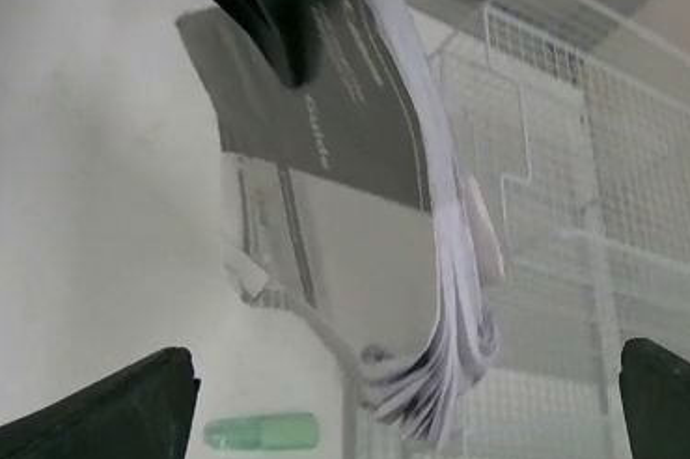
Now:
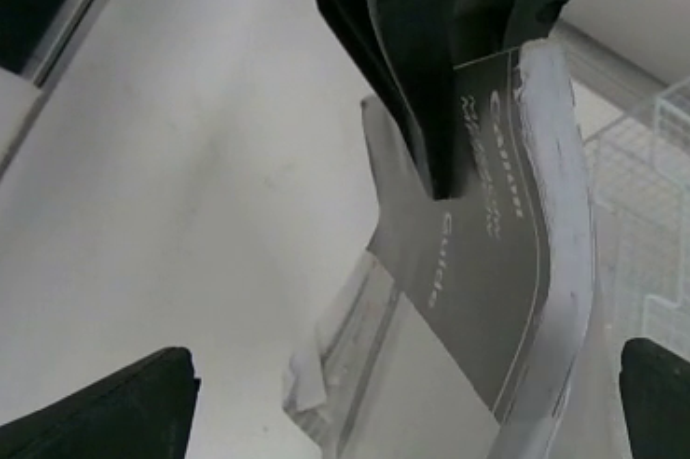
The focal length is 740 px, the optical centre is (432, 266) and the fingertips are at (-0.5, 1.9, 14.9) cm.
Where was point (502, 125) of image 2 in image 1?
[356, 22]
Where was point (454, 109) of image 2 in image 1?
[304, 17]
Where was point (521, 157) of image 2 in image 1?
[375, 41]
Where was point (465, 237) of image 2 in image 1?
[332, 109]
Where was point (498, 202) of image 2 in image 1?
[356, 77]
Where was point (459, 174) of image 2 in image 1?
[312, 63]
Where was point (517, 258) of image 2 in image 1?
[386, 109]
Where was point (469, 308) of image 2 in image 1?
[362, 156]
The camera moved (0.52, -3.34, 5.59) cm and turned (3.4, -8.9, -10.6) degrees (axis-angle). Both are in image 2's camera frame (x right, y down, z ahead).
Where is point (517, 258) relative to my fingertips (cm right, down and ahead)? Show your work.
In image 1: (386, 109)
Lens distortion: small
Corrected for the turn = (386, 109) rotated by (-3.4, 8.9, 10.6) degrees = (526, 158)
Disparity in y = 158 - 258 = -100 px
Pixels from centre = 158 - 266 = -108 px
Depth = (focal length · move down - pixels from centre · move ahead) / disparity = (740 · (-3.34) - (-108) · 5.59) / (-100) = (-2471.6 - (-603.72)) / (-100) = -1867.88 / (-100) = 18.7 cm
Right of the camera = (x - centre x) · depth / focal length = (517 - 432) · 18.7 / 740 = 2.1 cm
Down from the camera = (y - centre y) · depth / focal length = (258 - 266) · 18.7 / 740 = -0.2 cm
Offset = (right, down, depth) - fingertips = (2.1, -0.2, 18.7) - (-0.5, 1.9, 14.9) = (2.6, -2.1, 3.8) cm
Would closing now pinch that exact spot? no
